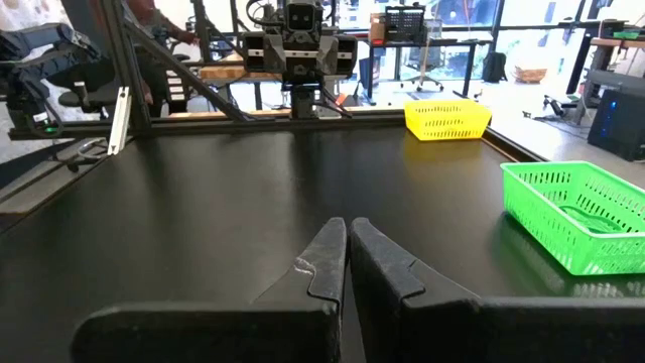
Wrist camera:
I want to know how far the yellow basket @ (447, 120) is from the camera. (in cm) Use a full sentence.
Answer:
Looking through the camera, the yellow basket @ (447, 120) is about 65.5 cm away.
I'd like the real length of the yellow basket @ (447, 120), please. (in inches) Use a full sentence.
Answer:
The true length of the yellow basket @ (447, 120), not its pixel size, is 6.7 in.
